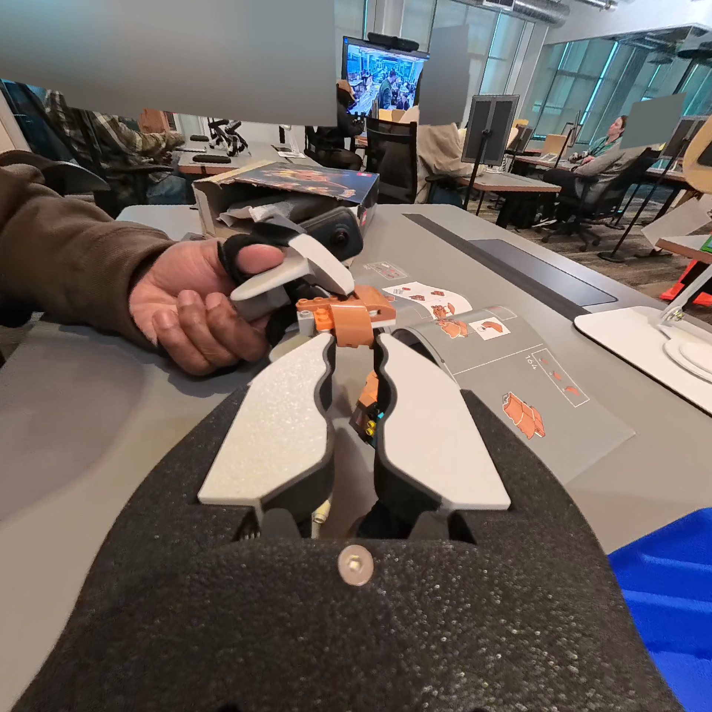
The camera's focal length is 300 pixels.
Question: From this vantage point, how far off is the lego box located at column 293, row 188? Give it in inches.
Answer: 18.3in

Question: Need depth of the blue bin located at column 674, row 597 from the camera. Give it in inches.
Answer: 4.2in

Question: Given the open instruction booklet located at column 501, row 366 and the surface at column 545, row 459, return the one farther from the camera.
Answer: The open instruction booklet located at column 501, row 366

Question: distance from camera to the grey table located at column 96, row 404? Give it in inches.
Answer: 8.5in

